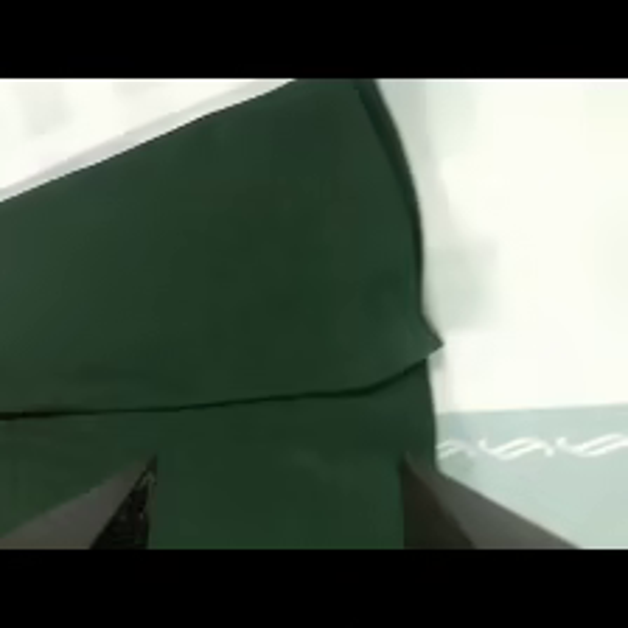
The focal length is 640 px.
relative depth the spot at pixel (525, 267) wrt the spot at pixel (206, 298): -6.3 cm
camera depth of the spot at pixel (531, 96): 27.0 cm
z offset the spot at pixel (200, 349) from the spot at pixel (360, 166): 4.8 cm
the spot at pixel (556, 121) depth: 26.8 cm
